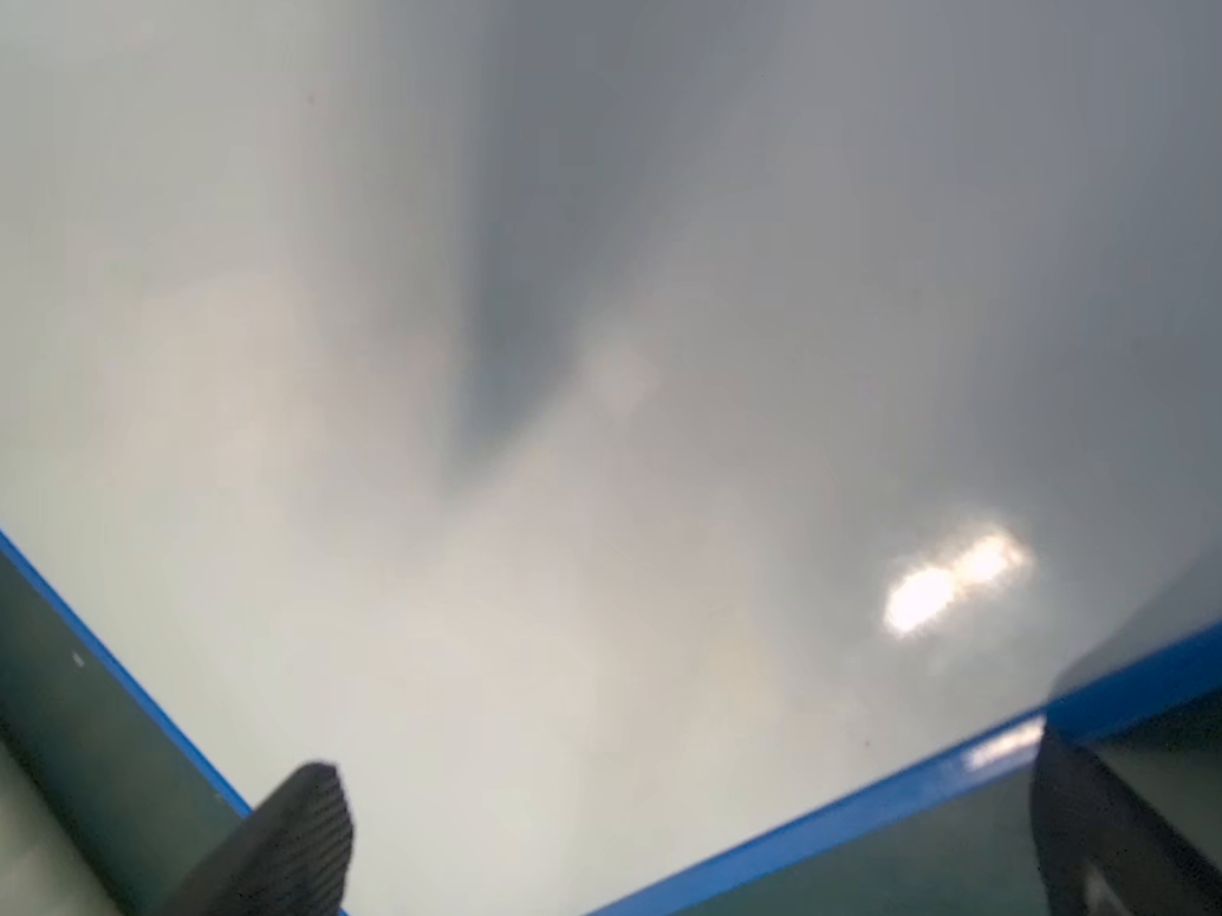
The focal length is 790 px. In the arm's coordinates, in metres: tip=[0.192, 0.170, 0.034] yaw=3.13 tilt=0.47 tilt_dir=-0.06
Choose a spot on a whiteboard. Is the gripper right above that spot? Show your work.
Whiteboard: at (762, 183)
Going straight down, the gripper lands at: (766, 645)
Gap right in the image ≈ -0.004 m
Gap up in the image ≈ 0.064 m
Image right, in the arm's axes = (cos(yaw), sin(yaw)) = (cos(3.13), sin(3.13)) = (-1.000, 0.012)
Image up, in the arm's axes = (-sin(yaw), cos(yaw)) = (-0.012, -1.000)
Move = gap right × image right + gap up × image up = -0.004 × (-1.000, 0.012) + 0.064 × (-0.012, -1.000) = (0.003, -0.064) m
New position = tip + move = (0.192, 0.170) + (0.003, -0.064) = (0.195, 0.106) m
Distance to move = √(0.003² + (-0.064)²) = 0.064 m
Lined up (within 0.02 m)? 0.064 ≥ 0.02, so no
